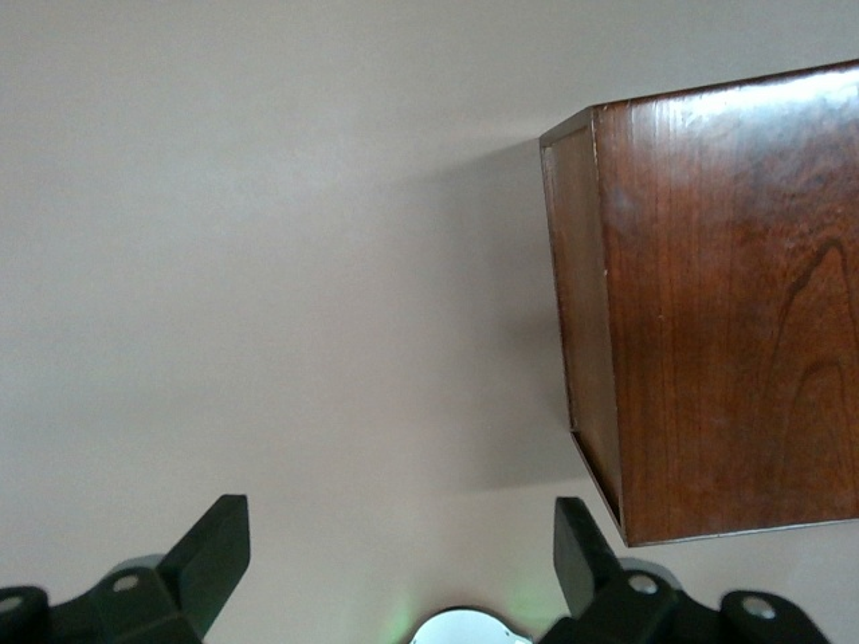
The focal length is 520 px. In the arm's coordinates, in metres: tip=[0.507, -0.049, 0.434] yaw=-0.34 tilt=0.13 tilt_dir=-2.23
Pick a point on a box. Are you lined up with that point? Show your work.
Box: at (725, 309)
Where the gripper would land: (440, 299)
Offset right in the image ≈ 0.212 m
Offset up in the image ≈ 0.025 m
Image right, in the arm's axes = (cos(yaw), sin(yaw)) = (cos(-0.34), sin(-0.34)) = (0.943, -0.333)
Image up, in the arm's axes = (-sin(yaw), cos(yaw)) = (0.333, 0.943)
Move = offset right × image right + offset up × image up = 0.212 × (0.943, -0.333) + 0.025 × (0.333, 0.943) = (0.208, -0.047) m
Goal = tip + move = (0.507, -0.049) + (0.208, -0.047) = (0.715, -0.096) m
Distance to move = √(0.208² + (-0.047)²) = 0.213 m
Lined up (within 0.02 m)? 0.213 ≥ 0.02, so no
